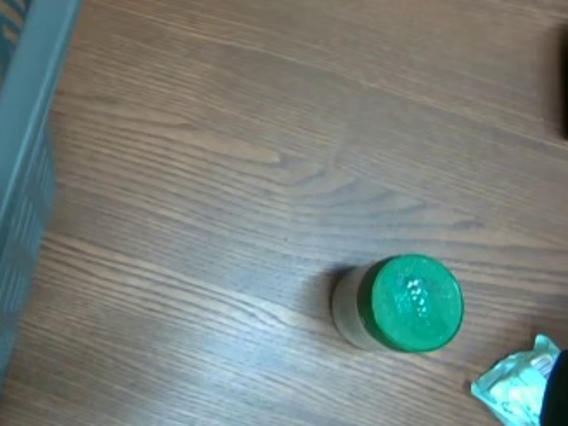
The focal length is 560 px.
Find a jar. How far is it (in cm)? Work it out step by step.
Location: (399, 305)
Endpoints: (397, 257), (397, 348)
Span in pixels = 348 − 257 = 91 px
Actual span ≈ 6.0 cm
Depth = focal length × actual span ÷ span in pixels = 560 × 6.0 ÷ 91 = 36.9 cm
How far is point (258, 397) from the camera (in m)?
0.432
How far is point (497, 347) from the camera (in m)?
0.461
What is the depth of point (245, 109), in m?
0.489
